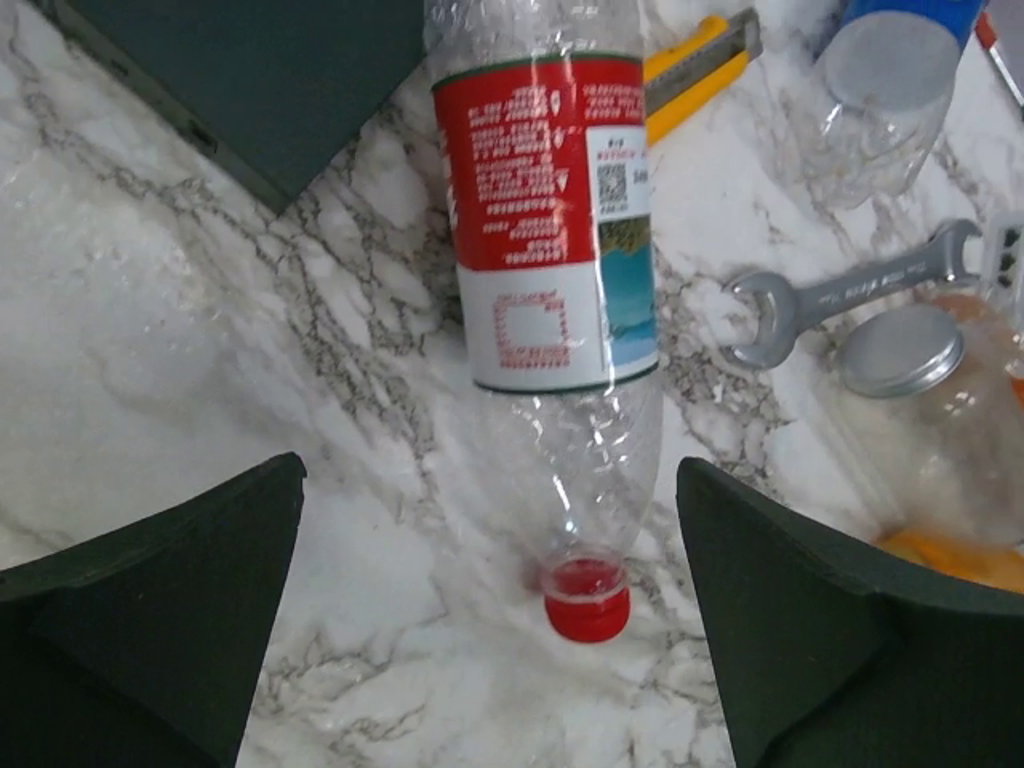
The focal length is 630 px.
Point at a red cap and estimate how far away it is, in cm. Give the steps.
Position in the image: (581, 620)
Edge pixels: (544, 600), (629, 600)
Size in pixels = 629 - 544 = 85 px
Real size ≈ 3.1 cm
Depth = focal length * real size / size in pixels = 630 * 3.1 / 85 = 23.0 cm
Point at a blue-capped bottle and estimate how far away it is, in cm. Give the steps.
Position in the image: (869, 111)
Edge pixels: (813, 69), (944, 118)
Size in pixels = sqrt((944 - 813)^2 + (118 - 69)^2) = 140 px
Real size ≈ 6.1 cm
Depth = focal length * real size / size in pixels = 630 * 6.1 / 140 = 27.4 cm
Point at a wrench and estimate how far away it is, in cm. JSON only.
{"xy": [791, 311], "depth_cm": 30.4}
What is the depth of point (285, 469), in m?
0.139
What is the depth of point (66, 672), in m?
0.071
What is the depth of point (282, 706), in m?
0.209
